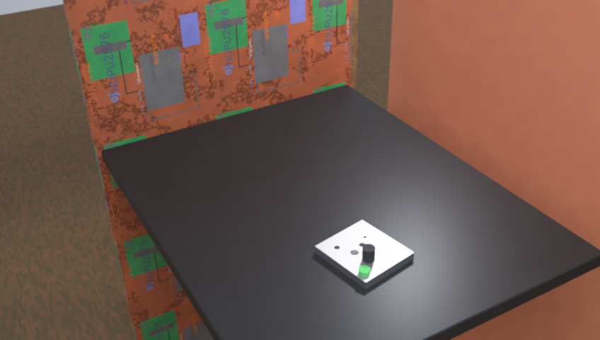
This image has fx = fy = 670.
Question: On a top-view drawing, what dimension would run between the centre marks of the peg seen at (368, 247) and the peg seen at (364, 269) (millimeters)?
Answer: 35

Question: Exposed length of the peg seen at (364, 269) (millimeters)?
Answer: 7

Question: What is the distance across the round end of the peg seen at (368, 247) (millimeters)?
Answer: 22

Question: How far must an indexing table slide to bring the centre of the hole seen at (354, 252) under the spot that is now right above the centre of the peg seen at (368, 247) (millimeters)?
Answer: 29

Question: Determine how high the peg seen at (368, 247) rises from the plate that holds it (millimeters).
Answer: 25

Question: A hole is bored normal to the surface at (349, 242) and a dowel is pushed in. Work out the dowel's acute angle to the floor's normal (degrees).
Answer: 0

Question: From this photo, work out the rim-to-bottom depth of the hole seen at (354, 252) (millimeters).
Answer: 7

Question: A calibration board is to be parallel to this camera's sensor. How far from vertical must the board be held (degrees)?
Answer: 32

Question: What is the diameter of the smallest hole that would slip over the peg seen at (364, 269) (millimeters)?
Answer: 20

